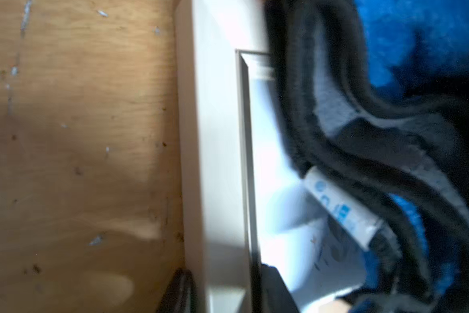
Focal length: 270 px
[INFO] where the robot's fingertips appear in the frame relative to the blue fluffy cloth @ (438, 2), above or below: Below.
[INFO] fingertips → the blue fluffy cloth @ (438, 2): 115 mm.
